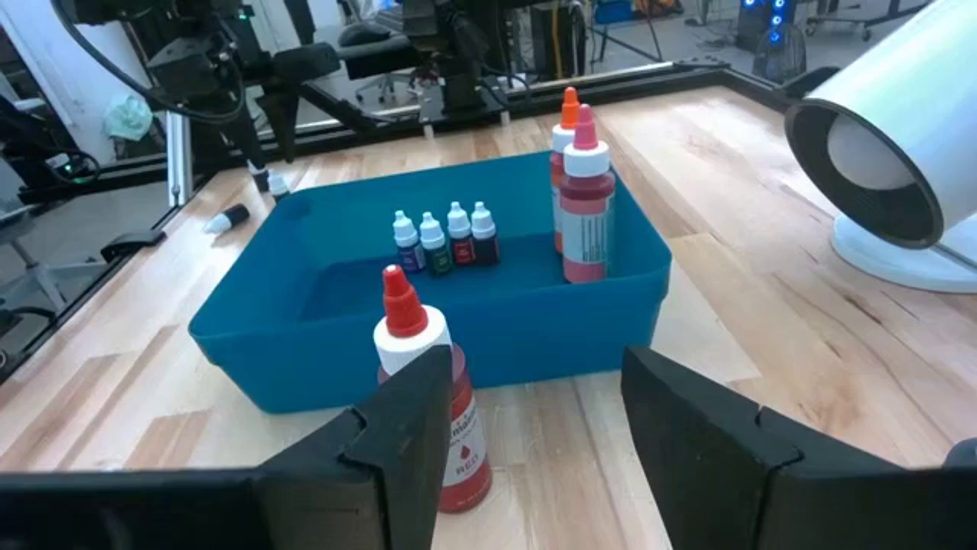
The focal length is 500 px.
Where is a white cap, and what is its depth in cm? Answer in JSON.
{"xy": [483, 226], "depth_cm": 36.9}
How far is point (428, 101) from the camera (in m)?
0.719
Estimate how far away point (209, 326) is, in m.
0.264
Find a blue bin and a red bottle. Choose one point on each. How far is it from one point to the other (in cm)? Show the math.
Blue bin: pixel (296, 373), depth ≈ 25.9 cm
Red bottle: pixel (588, 184), depth ≈ 30.1 cm
Offset in the image plane ≈ 19.3 cm
Depth offset = 30.1 − 25.9 = 4.2 cm
Total distance = √(offset in the image plane² + depth offset²) = √(19.3² + 4.2²) = 19.8 cm
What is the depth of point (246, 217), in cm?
54.5
